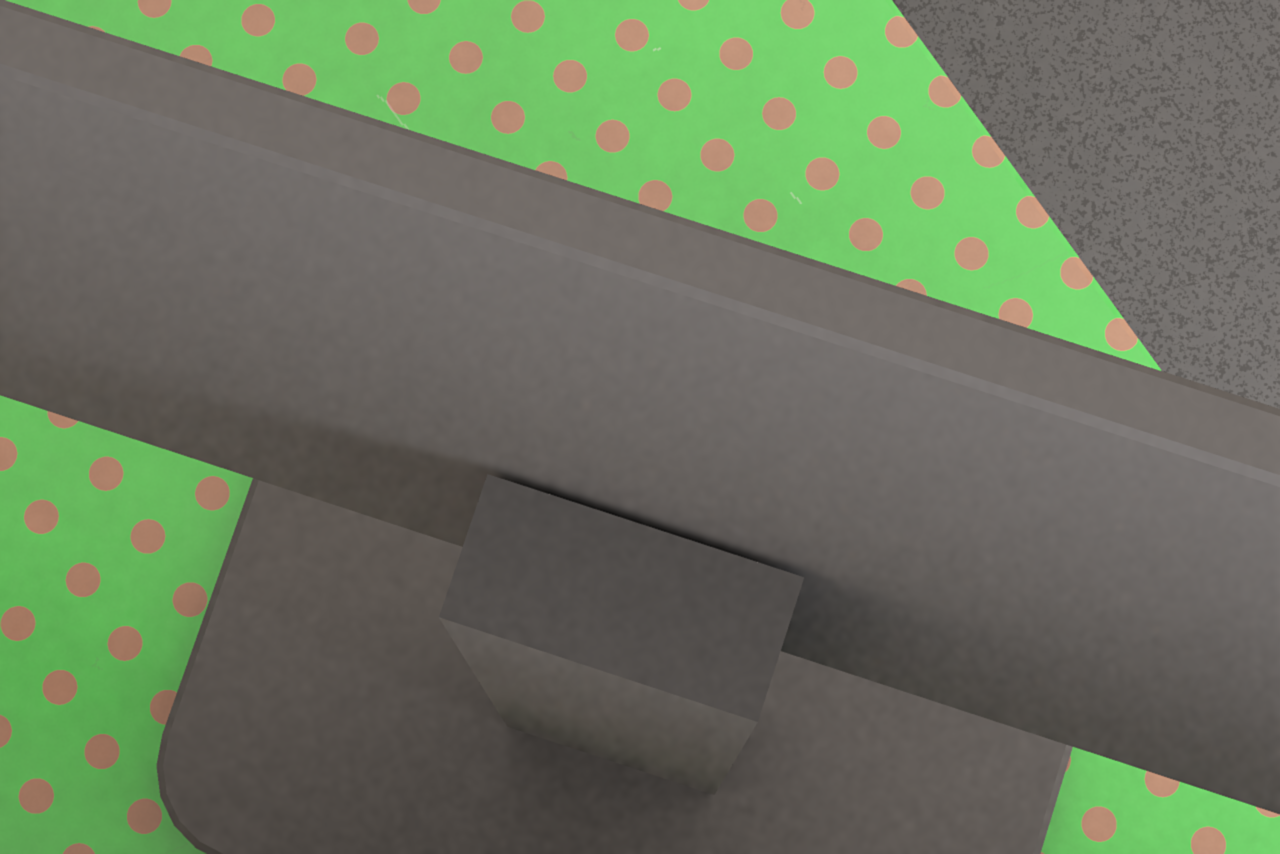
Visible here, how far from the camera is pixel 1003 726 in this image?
76.0cm

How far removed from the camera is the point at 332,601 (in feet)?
2.511

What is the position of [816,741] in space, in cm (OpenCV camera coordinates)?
(4.5, 7.9, 76.0)

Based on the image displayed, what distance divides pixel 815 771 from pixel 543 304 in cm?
42.6

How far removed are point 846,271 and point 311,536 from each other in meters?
0.464

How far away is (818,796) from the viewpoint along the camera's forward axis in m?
0.757

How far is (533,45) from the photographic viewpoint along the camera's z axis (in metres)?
0.800

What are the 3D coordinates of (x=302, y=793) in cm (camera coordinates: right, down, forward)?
(-8.5, 9.2, 75.7)

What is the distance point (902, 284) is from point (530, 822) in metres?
0.171

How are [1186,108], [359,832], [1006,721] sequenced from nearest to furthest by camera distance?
1. [1006,721]
2. [359,832]
3. [1186,108]

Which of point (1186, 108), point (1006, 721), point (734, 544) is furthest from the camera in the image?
point (1186, 108)

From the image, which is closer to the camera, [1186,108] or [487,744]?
[487,744]

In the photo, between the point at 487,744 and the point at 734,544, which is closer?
the point at 734,544

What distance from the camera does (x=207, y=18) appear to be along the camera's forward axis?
801mm

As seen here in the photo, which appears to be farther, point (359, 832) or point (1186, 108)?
point (1186, 108)

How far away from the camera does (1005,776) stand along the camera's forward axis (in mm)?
758

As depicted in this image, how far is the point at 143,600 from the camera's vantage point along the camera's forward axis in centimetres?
77.5

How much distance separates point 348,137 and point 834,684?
459mm

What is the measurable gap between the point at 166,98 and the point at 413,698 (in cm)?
45.3

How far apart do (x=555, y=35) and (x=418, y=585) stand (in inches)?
6.00

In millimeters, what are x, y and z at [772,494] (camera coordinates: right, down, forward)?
(19, 10, 431)

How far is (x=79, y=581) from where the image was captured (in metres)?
0.776

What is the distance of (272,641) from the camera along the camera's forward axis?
0.764 m
